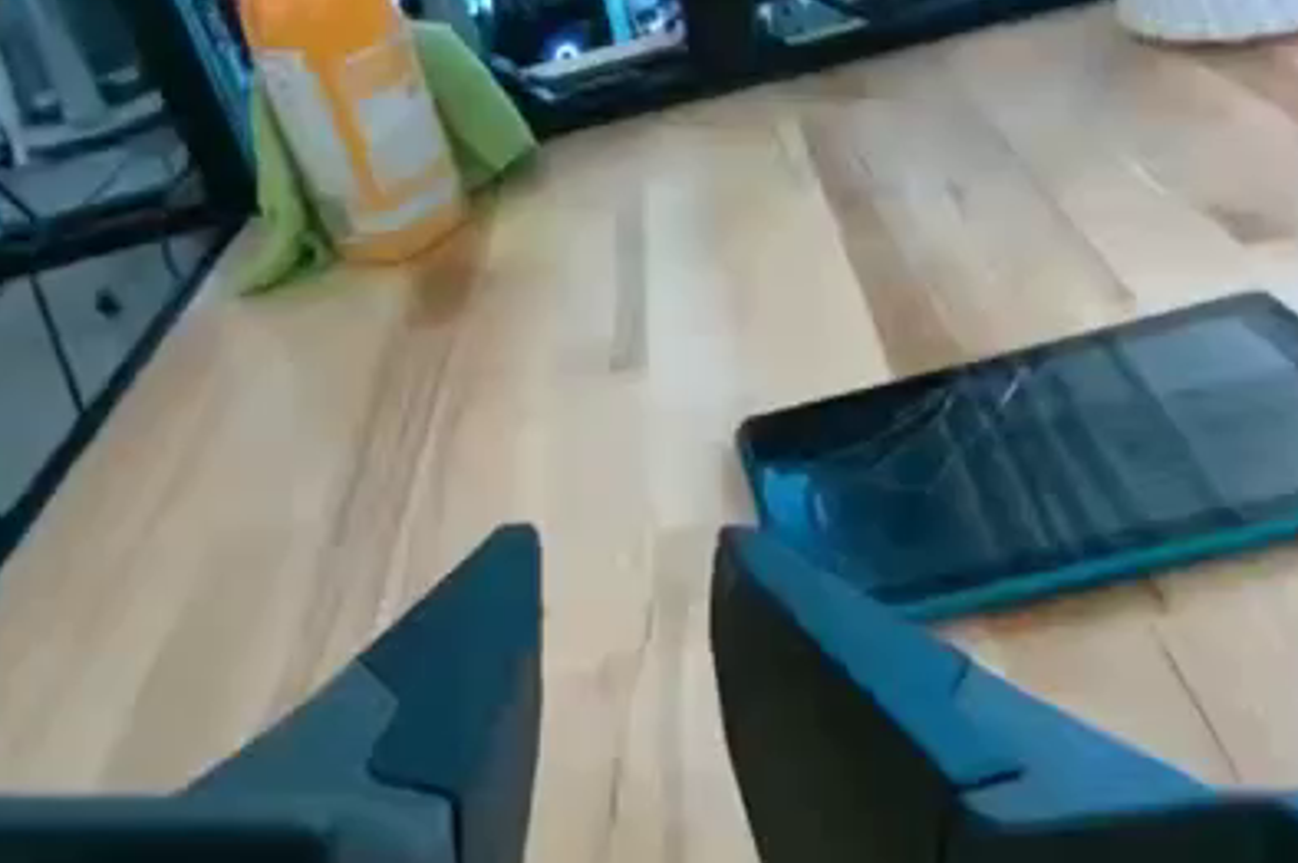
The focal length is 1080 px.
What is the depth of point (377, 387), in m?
0.514
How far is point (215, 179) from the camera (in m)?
0.766
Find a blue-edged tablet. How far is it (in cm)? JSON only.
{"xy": [1184, 436], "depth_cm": 33.0}
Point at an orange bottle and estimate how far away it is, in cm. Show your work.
Position in the image: (327, 27)
Edges: (256, 63), (400, 15)
Apparent size = √((400 − 256)² + (63 − 15)²) = 152 px
Actual size ≈ 8.1 cm
Depth = focal length × actual size / apparent size = 1080 × 8.1 / 152 = 57.6 cm
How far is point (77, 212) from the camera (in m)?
0.833
